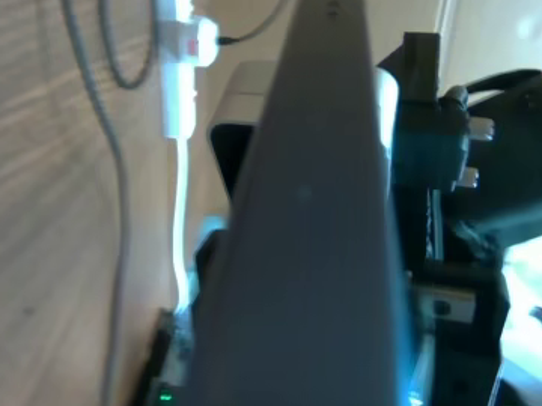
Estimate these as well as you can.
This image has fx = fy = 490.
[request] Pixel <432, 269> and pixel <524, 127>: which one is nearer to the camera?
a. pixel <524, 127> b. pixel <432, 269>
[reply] b
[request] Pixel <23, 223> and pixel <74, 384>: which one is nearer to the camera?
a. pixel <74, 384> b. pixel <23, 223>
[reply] b
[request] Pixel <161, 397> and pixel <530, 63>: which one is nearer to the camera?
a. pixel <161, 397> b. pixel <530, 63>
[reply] a
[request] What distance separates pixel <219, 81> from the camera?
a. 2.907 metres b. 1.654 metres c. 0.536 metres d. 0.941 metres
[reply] d
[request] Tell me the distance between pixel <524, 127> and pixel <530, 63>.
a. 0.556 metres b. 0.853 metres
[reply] b
